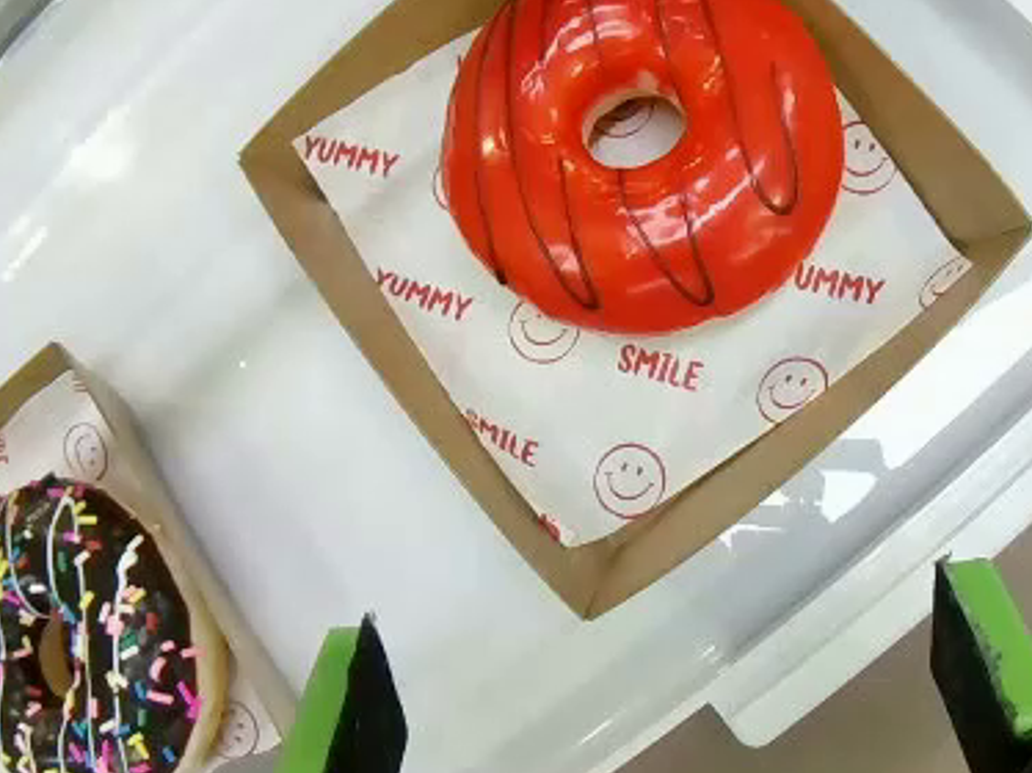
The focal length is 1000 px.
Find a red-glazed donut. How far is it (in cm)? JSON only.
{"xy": [660, 247], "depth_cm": 21.1}
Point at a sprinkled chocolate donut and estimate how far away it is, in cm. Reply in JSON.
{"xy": [84, 641], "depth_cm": 21.7}
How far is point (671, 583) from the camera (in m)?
0.23
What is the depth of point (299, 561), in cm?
25.1
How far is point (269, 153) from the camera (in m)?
0.24
